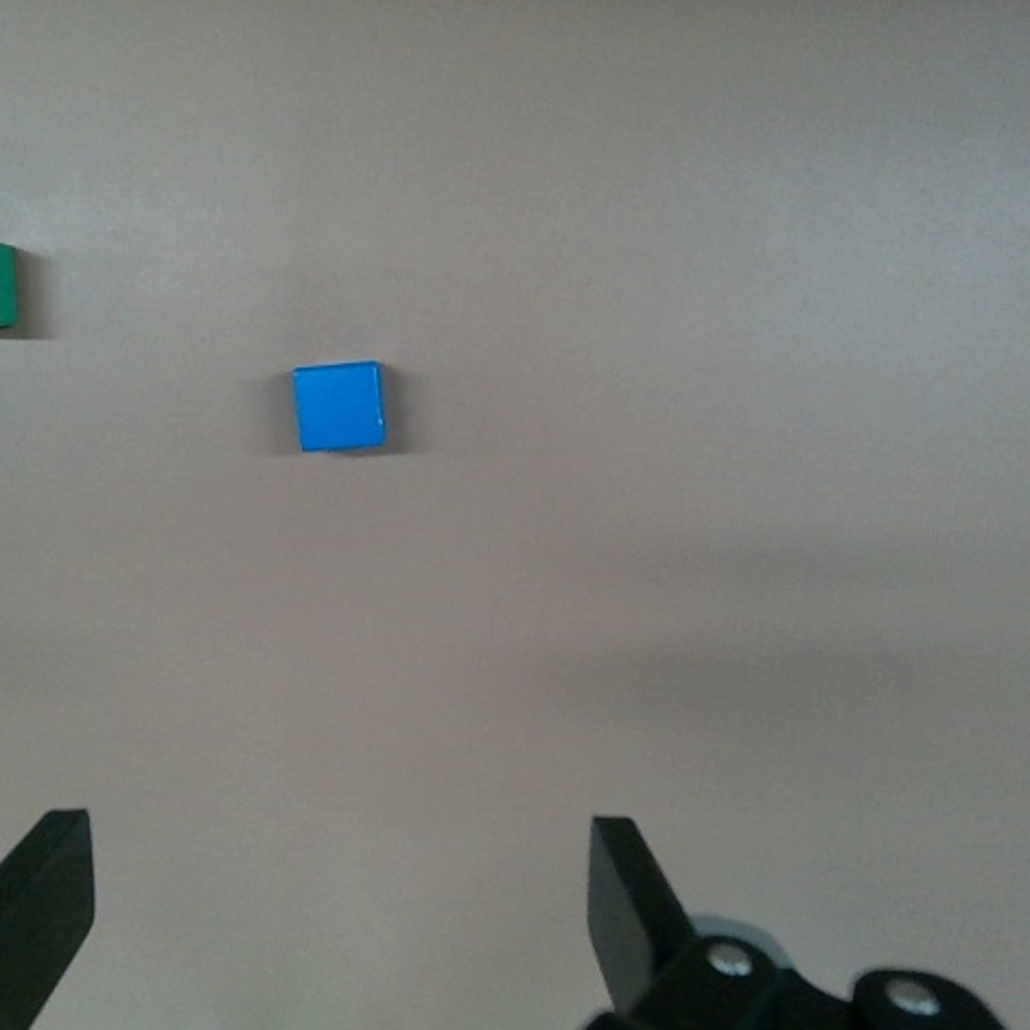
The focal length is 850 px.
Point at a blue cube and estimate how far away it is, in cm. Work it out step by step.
Location: (340, 407)
Edges: (336, 363), (344, 448)
Size in the image = sqrt((344 - 336)**2 + (448 - 363)**2) = 85 px
Real size ~ 5.0 cm
Depth = focal length * real size / size in the image = 850 * 5.0 / 85 = 50.0 cm
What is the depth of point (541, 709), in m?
0.590
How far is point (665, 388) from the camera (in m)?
0.545
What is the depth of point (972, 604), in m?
0.572
